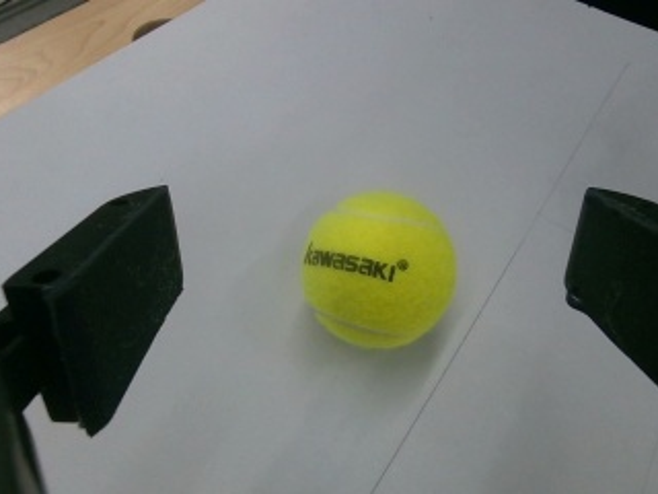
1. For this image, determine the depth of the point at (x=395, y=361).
approximately 20.6cm
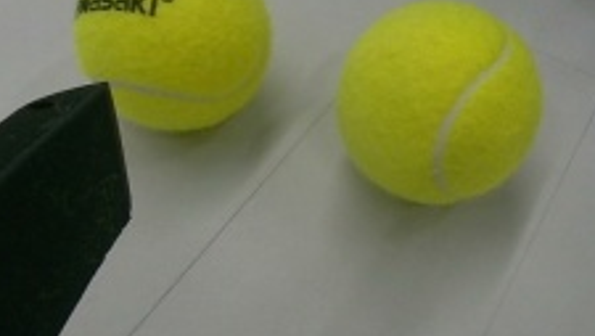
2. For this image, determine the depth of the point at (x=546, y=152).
approximately 21.5cm
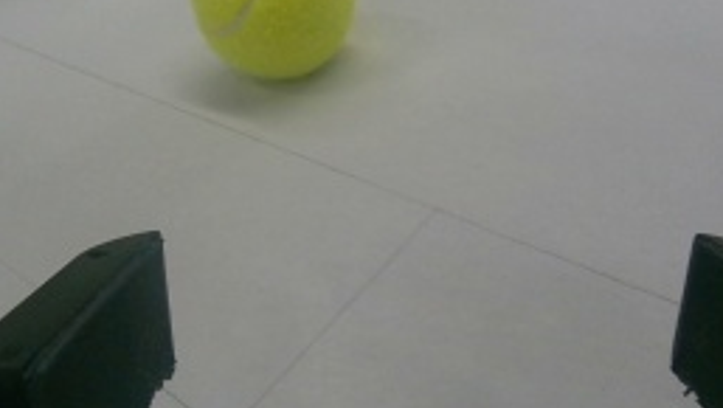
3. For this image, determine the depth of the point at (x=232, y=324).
approximately 16.9cm
